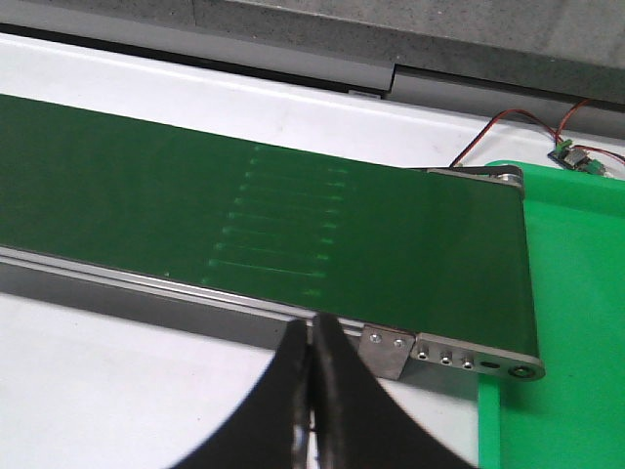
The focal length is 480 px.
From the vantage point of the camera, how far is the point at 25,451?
0.308 metres

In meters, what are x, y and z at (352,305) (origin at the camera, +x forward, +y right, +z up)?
(0.315, 0.028, -0.054)

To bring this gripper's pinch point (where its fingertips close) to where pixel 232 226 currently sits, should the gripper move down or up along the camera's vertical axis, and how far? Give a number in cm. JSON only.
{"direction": "up", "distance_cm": 3.0}

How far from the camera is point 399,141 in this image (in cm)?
52.9

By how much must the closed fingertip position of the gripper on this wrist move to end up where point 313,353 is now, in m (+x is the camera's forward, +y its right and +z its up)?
(-0.023, -0.002, 0.007)

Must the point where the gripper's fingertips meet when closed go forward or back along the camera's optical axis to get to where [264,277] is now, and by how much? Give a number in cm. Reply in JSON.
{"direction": "forward", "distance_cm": 20.8}

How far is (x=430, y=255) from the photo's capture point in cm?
34.5

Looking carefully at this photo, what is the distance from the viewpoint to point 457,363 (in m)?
0.308

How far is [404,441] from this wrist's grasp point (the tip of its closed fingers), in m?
0.052

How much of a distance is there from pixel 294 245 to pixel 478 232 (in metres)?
0.139

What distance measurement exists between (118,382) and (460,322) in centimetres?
23.8

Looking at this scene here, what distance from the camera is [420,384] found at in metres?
0.354

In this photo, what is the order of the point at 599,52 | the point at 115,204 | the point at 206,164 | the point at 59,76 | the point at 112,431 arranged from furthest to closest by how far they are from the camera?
the point at 59,76 > the point at 599,52 > the point at 206,164 > the point at 115,204 > the point at 112,431

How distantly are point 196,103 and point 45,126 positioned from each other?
182 mm

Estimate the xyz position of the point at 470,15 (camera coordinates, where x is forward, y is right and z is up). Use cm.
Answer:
(52.0, 17.2, 22.3)

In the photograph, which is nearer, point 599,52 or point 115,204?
point 115,204

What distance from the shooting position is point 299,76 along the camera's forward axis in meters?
0.584

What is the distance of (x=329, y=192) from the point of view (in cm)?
37.7

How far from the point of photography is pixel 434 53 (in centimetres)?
50.4

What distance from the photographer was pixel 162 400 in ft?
1.097

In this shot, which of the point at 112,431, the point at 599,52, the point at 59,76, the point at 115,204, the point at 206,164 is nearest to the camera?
the point at 112,431

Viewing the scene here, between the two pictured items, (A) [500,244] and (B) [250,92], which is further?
(B) [250,92]

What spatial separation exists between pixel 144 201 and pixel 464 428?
0.280m

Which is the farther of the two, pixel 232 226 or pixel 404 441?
pixel 232 226

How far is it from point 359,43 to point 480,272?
292mm

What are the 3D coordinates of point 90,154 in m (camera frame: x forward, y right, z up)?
(0.384, -0.174, 0.054)

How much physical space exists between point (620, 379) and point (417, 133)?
0.990 ft
